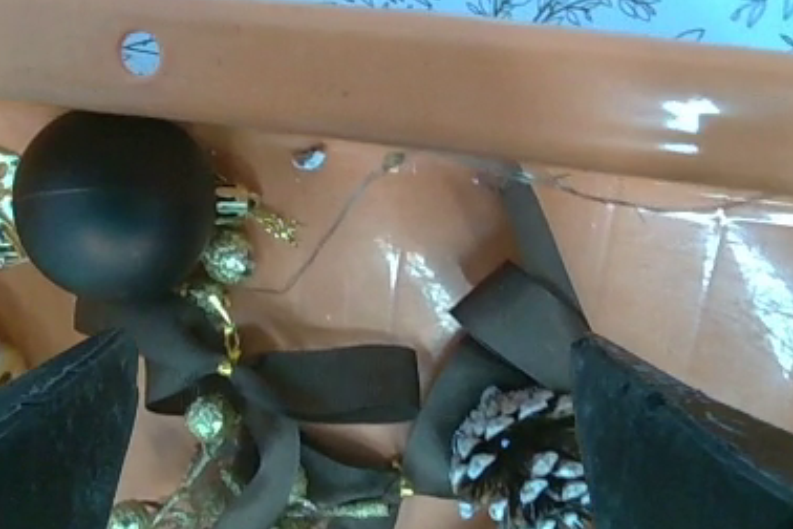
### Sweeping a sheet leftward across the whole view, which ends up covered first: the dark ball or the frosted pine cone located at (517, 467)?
the frosted pine cone

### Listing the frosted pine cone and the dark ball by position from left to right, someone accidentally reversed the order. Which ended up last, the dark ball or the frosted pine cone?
the dark ball

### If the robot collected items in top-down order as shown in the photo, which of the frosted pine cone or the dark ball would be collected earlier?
the dark ball

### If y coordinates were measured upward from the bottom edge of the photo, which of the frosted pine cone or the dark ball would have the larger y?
the dark ball

